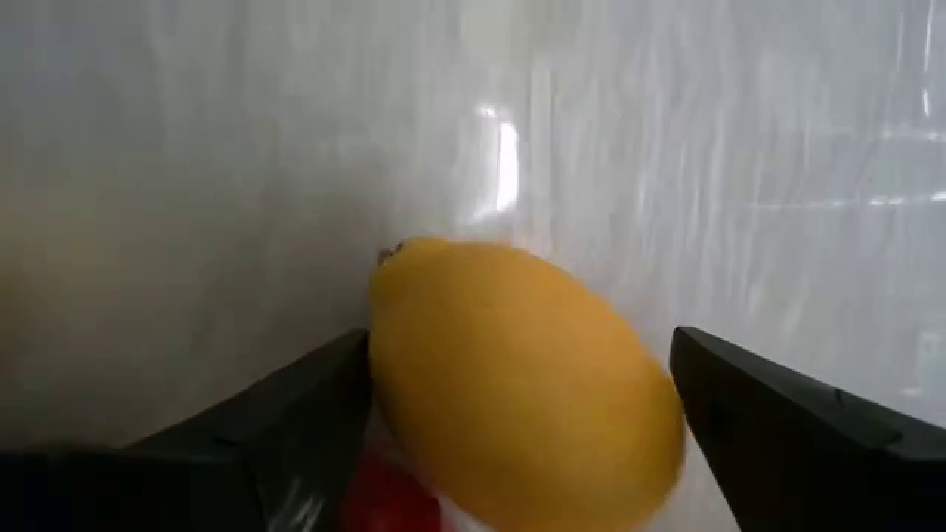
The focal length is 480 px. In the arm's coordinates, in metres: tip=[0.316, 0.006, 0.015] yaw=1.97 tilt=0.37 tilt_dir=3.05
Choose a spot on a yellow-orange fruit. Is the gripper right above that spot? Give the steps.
Yellow-orange fruit: pixel (519, 392)
Going straight down, the gripper lands at: (521, 349)
Error right in the image ≈ -0.008 m
Error up in the image ≈ -0.002 m
Image right, in the arm's axes = (cos(yaw), sin(yaw)) = (cos(1.97), sin(1.97)) = (-0.389, 0.921)
Image up, in the arm's axes = (-sin(yaw), cos(yaw)) = (-0.921, -0.389)
Move = error right × image right + error up × image up = -0.008 × (-0.389, 0.921) + (-0.002) × (-0.921, -0.389) = (0.005, -0.007) m
New position = tip + move = (0.316, 0.006) + (0.005, -0.007) = (0.321, -0.001) m
Distance to move = √(0.005² + (-0.007)²) = 0.009 m
Lined up (within 0.02 m)? 0.009 < 0.02, so yes
